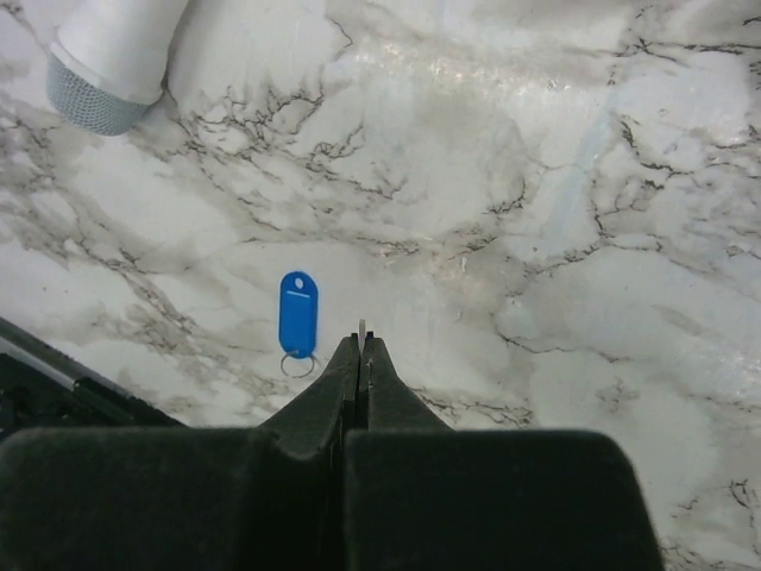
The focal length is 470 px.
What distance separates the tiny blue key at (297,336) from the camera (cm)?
25.6
